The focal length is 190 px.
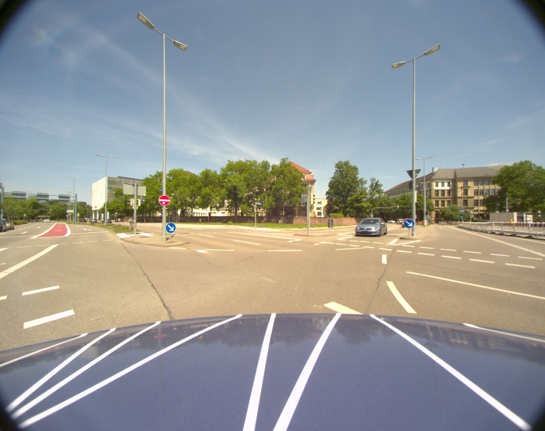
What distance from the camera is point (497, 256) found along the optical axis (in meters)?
7.34

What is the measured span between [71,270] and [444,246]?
15.8 metres

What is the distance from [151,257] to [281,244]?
6.24m

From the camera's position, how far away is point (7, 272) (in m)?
6.33

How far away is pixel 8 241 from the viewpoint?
14735 mm

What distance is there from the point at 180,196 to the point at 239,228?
4194cm

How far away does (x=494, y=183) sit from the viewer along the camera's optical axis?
68.5 m

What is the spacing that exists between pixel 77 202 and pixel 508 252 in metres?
72.7

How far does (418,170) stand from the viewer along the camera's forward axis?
42.3ft

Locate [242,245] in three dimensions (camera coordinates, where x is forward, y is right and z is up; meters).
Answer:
(10.99, -1.71, -1.69)

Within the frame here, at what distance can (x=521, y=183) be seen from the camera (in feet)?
196

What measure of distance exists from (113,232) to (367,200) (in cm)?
6598

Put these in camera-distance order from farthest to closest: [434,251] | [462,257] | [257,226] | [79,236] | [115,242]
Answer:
[257,226], [79,236], [115,242], [434,251], [462,257]

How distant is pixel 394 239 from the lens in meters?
12.8

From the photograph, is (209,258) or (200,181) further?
(200,181)

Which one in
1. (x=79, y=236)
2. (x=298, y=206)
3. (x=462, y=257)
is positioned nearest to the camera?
(x=462, y=257)

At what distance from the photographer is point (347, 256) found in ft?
24.5

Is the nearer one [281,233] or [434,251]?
[434,251]

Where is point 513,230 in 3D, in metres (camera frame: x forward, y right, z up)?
(16.20, 20.50, -1.26)

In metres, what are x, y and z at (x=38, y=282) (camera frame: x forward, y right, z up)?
(5.18, -6.27, -1.80)

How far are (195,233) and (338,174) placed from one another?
58535 mm

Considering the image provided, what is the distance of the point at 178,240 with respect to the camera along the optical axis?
13702mm

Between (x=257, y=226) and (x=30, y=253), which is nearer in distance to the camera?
(x=30, y=253)
